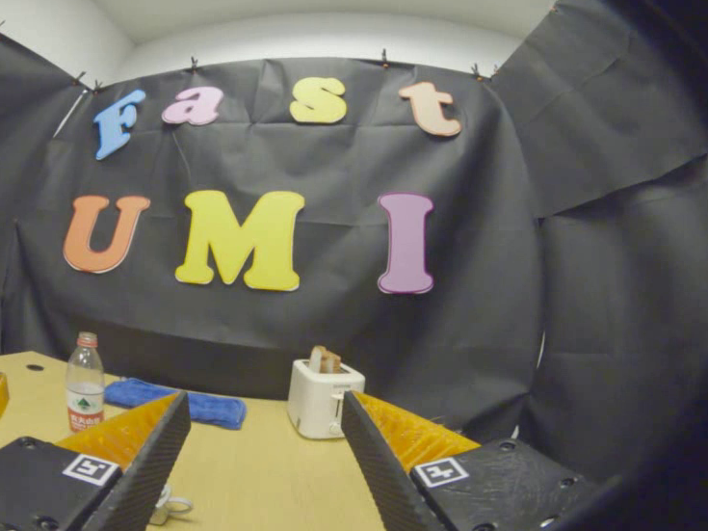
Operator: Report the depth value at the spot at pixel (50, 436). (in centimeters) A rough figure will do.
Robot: 23
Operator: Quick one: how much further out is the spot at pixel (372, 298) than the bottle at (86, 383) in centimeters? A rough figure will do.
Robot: 54
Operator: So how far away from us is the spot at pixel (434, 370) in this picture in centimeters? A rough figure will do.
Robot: 80
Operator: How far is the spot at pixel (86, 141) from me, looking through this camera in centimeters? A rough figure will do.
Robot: 79
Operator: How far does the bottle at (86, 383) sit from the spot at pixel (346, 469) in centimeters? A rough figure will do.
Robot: 45
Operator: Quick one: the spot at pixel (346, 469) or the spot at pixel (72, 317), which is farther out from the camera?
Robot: spot at pixel (72, 317)
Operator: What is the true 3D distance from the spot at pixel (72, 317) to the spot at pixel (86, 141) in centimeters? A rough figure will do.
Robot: 84
